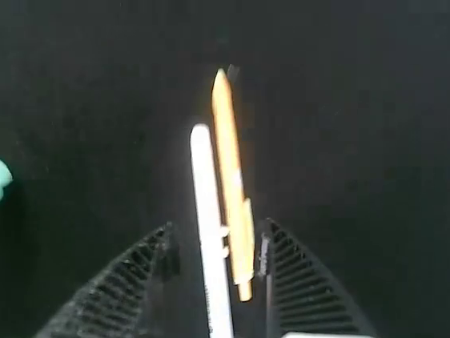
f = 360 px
The longest measurement of the yellow pen located at (x=231, y=177) is around 0.147 meters.
The breadth of the yellow pen located at (x=231, y=177) is about 0.013 meters.
The yellow pen located at (x=231, y=177) and the white pen located at (x=207, y=240) are 0.042 meters apart.
